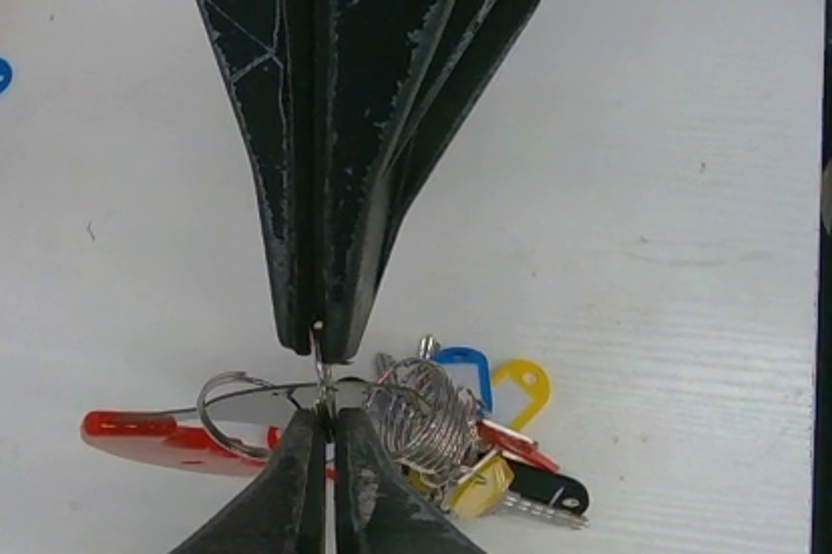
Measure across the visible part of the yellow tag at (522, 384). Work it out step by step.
Actual size: about 2.4 cm
Opposite edges: (513, 359), (534, 418)
Size in pixels = sqrt((534 - 513)^2 + (418 - 359)^2) = 63 px
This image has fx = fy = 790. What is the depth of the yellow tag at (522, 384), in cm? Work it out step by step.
Depth = focal length * actual size / size in pixels = 790 * 2.4 / 63 = 30.1 cm
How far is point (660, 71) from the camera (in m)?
0.330
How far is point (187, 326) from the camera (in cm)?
33.9
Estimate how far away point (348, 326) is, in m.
0.130
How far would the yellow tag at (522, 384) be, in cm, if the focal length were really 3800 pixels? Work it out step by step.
Depth = focal length * actual size / size in pixels = 3800 * 2.4 / 63 = 144.8 cm
